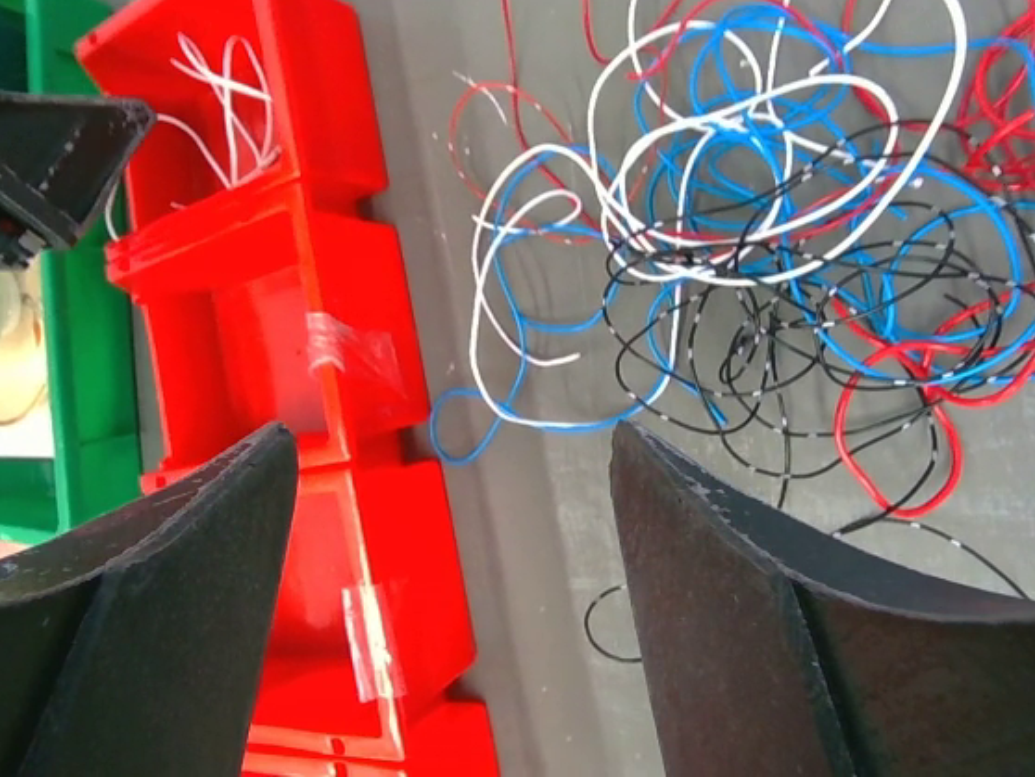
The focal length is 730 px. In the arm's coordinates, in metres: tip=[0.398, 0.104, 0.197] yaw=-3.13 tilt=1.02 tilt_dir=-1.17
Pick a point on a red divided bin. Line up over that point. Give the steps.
Red divided bin: pixel (271, 299)
Spot straight below the gripper: (685, 399)
Offset right in the image ≈ -0.235 m
Offset up in the image ≈ 0.051 m
Image right, in the arm's axes = (cos(yaw), sin(yaw)) = (cos(-3.13), sin(-3.13)) = (-1.000, -0.012)
Image up, in the arm's axes = (-sin(yaw), cos(yaw)) = (0.012, -1.000)
Move = offset right * image right + offset up * image up = -0.235 * (-1.000, -0.012) + 0.051 * (0.012, -1.000) = (0.236, -0.048) m
Goal = tip + move = (0.398, 0.104) + (0.236, -0.048) = (0.634, 0.056) m
Length of the move = sqrt(0.236^2 + (-0.048)^2) = 0.241 m
Lined up before the move (within 0.02 m)? 0.241 >= 0.02, so no
